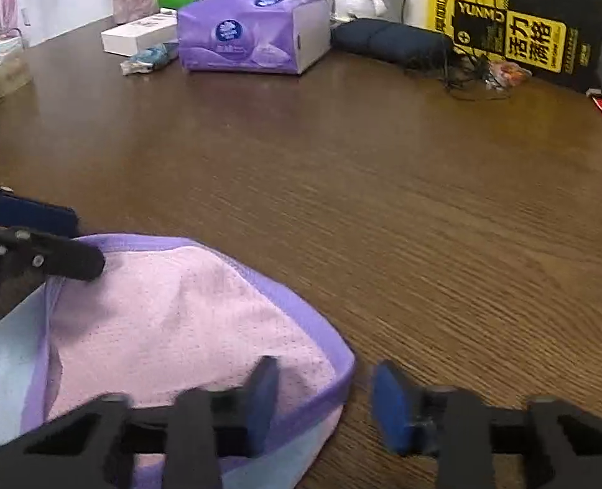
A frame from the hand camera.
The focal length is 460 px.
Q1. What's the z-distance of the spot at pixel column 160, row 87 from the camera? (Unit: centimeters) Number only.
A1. 43.2

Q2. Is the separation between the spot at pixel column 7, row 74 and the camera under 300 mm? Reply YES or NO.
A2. NO.

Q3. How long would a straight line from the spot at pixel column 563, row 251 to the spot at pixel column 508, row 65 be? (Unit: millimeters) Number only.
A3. 272

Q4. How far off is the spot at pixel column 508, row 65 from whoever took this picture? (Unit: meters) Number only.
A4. 0.403

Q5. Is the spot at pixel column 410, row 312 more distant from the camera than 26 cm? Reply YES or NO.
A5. NO.

